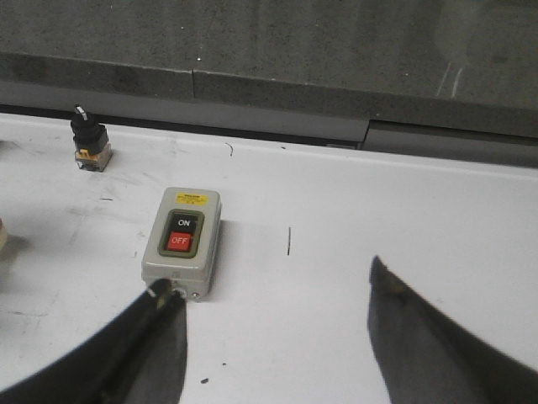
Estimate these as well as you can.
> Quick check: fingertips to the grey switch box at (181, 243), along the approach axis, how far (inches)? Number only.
8.8
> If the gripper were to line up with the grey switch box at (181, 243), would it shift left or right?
left
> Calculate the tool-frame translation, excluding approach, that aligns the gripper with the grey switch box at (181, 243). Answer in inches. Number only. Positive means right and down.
(-3.1, 3.8)
